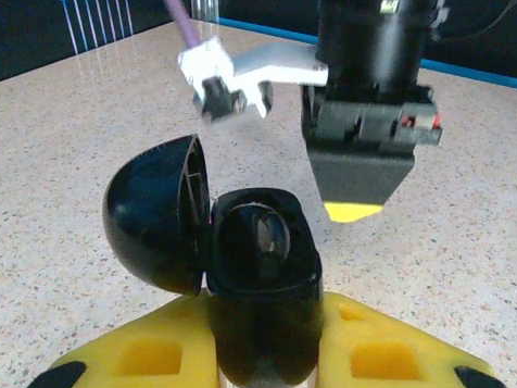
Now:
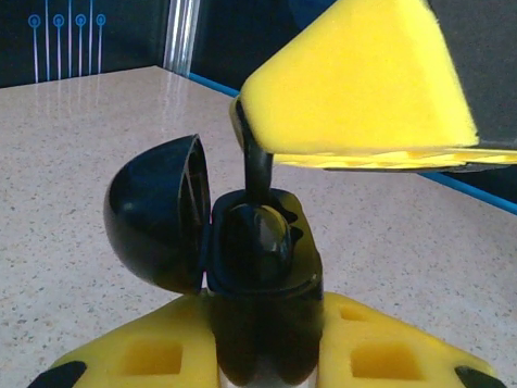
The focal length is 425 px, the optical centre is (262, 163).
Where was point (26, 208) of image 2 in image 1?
[89, 166]
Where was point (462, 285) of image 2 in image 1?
out of view
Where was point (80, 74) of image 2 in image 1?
[115, 38]
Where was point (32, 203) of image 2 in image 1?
[93, 162]
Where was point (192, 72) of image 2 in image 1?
[221, 16]
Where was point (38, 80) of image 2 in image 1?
[78, 52]
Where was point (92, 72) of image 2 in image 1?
[126, 34]
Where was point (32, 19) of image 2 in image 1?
out of view
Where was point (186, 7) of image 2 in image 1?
out of view
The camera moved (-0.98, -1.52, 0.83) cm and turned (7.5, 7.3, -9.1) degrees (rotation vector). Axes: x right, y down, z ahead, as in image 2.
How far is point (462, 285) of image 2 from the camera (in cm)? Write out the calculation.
In image 1: out of view, so can't triangulate
Depth by eye ≈ 38.9 cm
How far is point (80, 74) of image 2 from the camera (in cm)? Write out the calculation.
In image 1: (115, 38)
Lens distortion: small
With the camera's turn undone = (115, 38) rotated by (-7.5, -7.3, 9.1) degrees = (76, 66)
Parallax in y = 66 - 74 = -8 px, too small to triangulate
Depth by eye ≈ 66.6 cm
